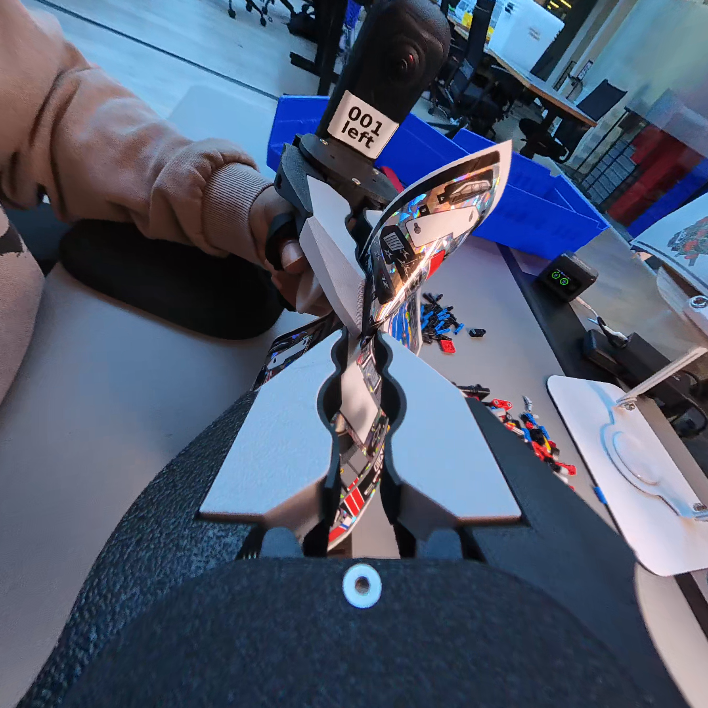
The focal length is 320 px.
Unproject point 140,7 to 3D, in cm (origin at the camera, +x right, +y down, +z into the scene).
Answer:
(-165.2, -268.7, 263.5)

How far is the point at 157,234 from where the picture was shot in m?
0.28

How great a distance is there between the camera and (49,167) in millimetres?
262

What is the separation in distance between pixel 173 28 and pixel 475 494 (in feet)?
12.70

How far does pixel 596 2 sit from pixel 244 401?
7814 millimetres

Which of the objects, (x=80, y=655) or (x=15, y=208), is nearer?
(x=80, y=655)

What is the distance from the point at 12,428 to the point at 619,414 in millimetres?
604

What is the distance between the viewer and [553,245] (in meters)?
0.64

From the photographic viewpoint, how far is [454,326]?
41.7 centimetres

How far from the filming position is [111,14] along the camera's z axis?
2378 mm

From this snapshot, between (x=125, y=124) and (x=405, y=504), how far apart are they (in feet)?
1.13

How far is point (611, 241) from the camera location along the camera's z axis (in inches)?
144.02

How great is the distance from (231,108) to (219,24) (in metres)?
3.73

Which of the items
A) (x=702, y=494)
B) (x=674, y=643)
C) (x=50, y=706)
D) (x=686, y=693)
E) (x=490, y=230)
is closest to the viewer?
(x=50, y=706)

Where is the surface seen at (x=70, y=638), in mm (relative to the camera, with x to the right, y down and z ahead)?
(-42, 42, 48)

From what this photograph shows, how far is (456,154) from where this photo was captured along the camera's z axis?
55.8cm

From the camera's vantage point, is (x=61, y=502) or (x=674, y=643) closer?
(x=61, y=502)

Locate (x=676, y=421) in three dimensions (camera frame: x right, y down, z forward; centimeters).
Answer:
(51.5, 10.9, 48.7)

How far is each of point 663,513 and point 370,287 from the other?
0.44 meters

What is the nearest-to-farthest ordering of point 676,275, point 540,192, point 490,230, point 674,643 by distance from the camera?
point 674,643 → point 676,275 → point 490,230 → point 540,192

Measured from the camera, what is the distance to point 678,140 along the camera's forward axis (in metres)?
3.58

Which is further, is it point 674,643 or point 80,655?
point 674,643

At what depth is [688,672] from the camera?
0.792 ft
